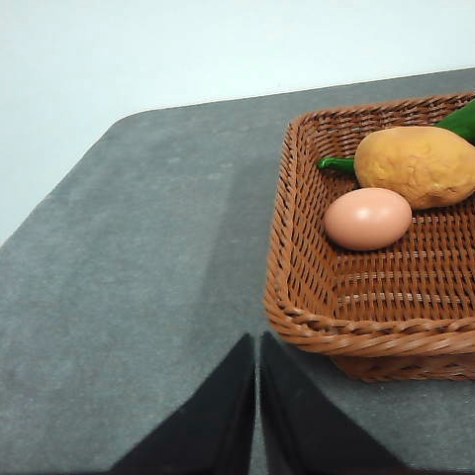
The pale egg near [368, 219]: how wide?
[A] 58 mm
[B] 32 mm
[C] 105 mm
[A] 58 mm
